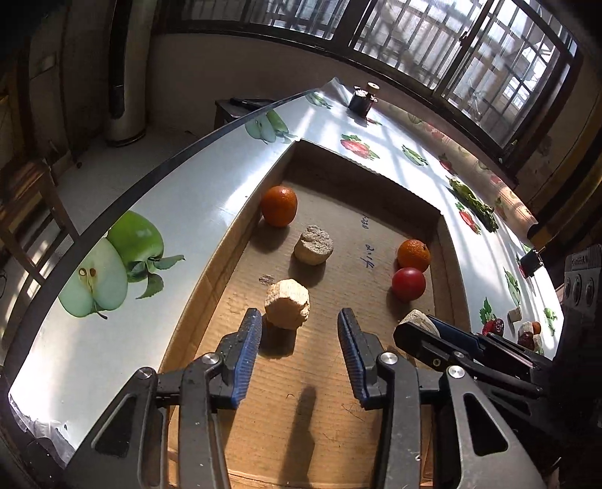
Question: Which word wrongly describes where the orange seen at <278, 202> is relative to the red tomato-like fruit seen at <408, 284>, left or right?
Answer: right

Question: Sliding the orange seen at <278, 202> straight sideways in the image until it meets the red tomato-like fruit seen at <408, 284>, which direction would it travel: right or left?
Answer: right

